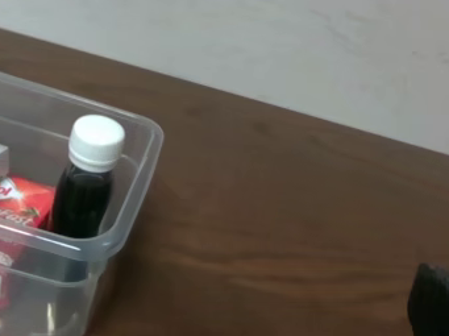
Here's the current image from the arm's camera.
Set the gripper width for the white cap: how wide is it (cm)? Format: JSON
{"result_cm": 2.8}
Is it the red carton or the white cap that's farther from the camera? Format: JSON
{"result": "red carton"}
